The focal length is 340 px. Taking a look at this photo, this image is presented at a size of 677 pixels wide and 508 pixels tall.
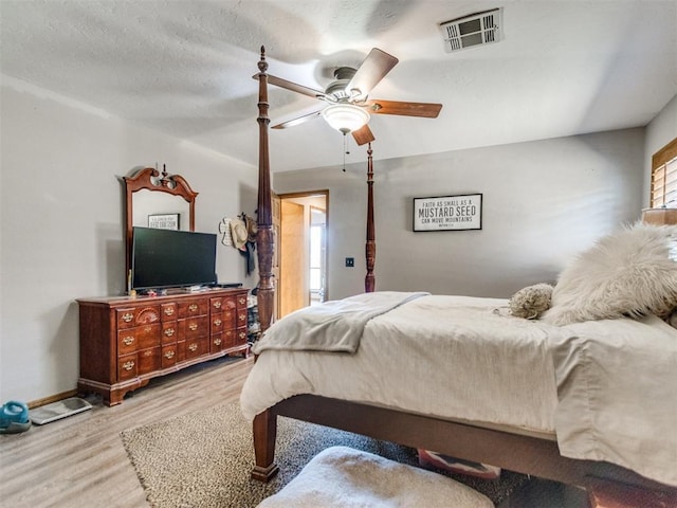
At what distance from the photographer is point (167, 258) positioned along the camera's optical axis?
11.0 ft

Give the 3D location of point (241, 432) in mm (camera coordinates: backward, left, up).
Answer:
(-2203, 624, -1150)

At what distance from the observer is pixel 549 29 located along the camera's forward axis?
1.91 meters

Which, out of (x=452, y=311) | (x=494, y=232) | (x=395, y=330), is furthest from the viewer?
(x=494, y=232)

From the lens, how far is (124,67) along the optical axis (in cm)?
233

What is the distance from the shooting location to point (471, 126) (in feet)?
11.0

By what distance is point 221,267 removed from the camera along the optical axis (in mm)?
4312

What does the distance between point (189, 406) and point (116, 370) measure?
0.66 m

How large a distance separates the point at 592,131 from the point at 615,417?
339 cm

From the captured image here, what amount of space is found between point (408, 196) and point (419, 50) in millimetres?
2324

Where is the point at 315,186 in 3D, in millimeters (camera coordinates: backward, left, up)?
(-4914, 327, 967)

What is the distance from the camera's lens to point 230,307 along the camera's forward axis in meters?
3.78

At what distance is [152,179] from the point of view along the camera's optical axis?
11.3ft

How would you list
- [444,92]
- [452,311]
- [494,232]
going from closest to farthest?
[452,311] → [444,92] → [494,232]

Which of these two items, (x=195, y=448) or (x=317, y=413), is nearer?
(x=317, y=413)

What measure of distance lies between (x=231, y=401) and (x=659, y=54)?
12.3 feet

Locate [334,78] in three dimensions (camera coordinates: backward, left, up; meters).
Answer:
(-2.46, 0.03, 1.26)

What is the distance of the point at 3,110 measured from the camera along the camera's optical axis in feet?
8.07

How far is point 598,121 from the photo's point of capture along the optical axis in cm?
317

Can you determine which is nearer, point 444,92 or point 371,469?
point 371,469

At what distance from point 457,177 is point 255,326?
10.1 ft

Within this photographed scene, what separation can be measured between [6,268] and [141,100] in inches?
63.5

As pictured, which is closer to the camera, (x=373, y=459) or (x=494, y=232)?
(x=373, y=459)
